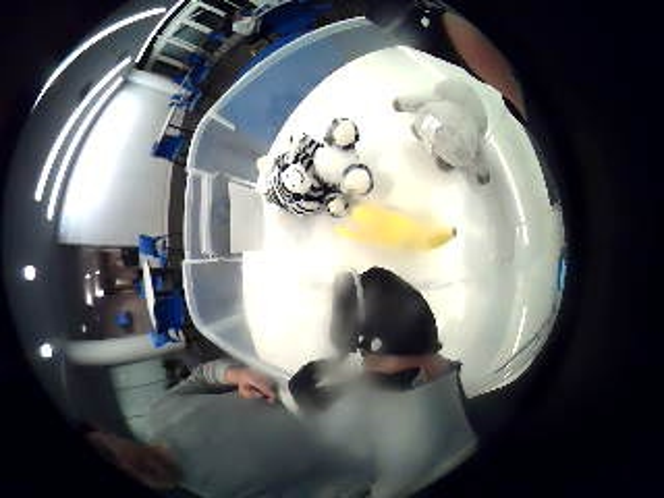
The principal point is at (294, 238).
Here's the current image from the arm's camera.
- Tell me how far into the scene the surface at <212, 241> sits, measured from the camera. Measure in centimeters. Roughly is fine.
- 19 cm
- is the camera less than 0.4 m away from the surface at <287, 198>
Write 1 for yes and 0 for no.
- 1
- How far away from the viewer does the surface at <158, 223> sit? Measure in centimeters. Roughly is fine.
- 270 cm
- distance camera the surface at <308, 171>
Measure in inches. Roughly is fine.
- 8 in
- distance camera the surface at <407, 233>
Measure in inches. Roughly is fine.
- 7 in
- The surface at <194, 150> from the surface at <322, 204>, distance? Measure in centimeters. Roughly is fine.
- 20 cm
